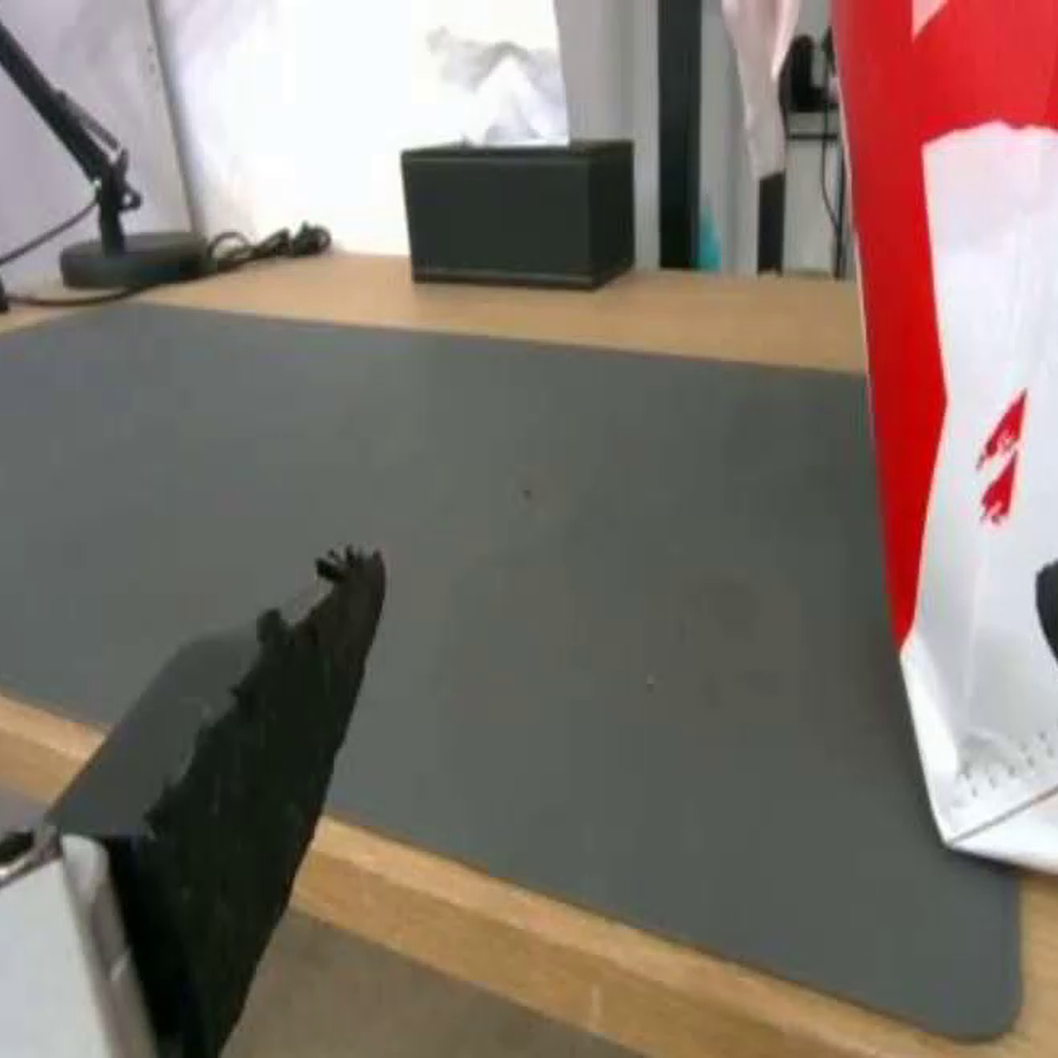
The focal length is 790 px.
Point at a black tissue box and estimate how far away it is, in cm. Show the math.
Position in the image: (512, 215)
Edges: (408, 220), (632, 213)
Span in pixels = sqrt((632 - 408)^2 + (220 - 213)^2) = 224 px
Real span: about 22.6 cm
Depth = focal length * real span / span in pixels = 790 * 22.6 / 224 = 79.7 cm
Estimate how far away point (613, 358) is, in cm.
58.3
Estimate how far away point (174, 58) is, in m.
0.991
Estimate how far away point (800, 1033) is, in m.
0.188
